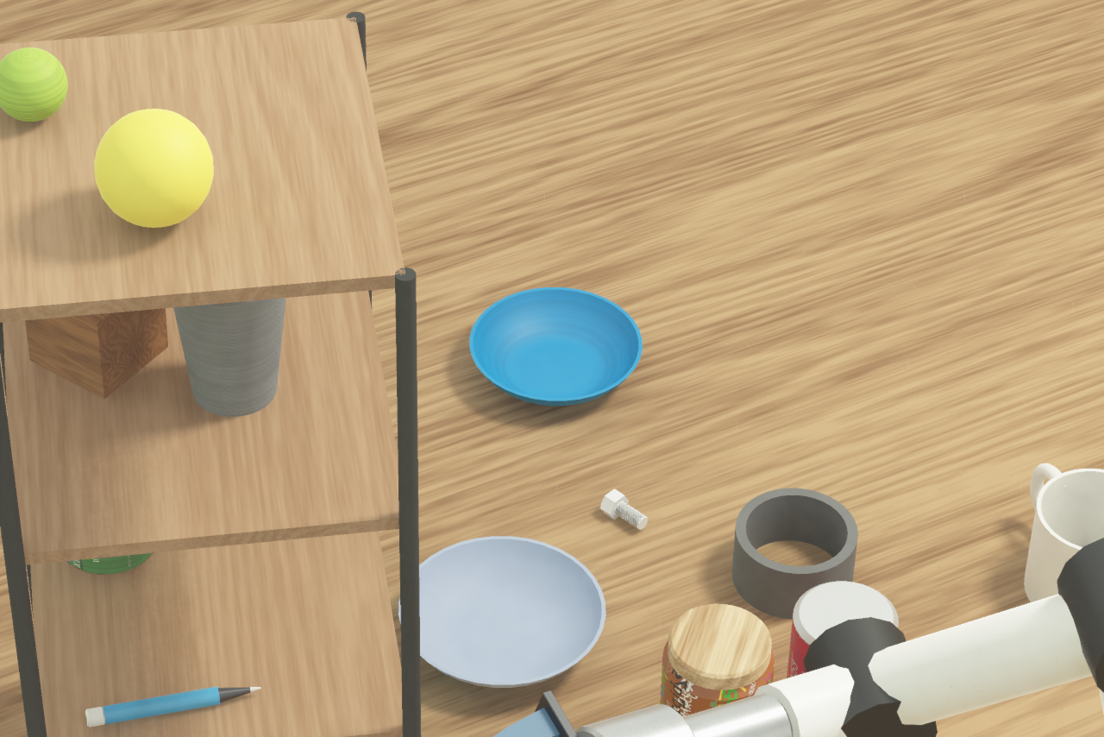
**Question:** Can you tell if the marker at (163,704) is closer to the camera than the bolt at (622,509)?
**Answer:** yep

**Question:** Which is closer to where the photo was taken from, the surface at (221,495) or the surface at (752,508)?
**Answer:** the surface at (221,495)

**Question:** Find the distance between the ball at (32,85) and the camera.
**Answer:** 1.88 m

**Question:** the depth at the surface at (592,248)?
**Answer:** 2.74 m

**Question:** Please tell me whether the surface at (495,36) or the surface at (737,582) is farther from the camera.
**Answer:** the surface at (495,36)

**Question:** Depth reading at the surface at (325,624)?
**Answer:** 2.13 m

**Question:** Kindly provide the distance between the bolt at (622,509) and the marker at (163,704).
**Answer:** 0.53 m

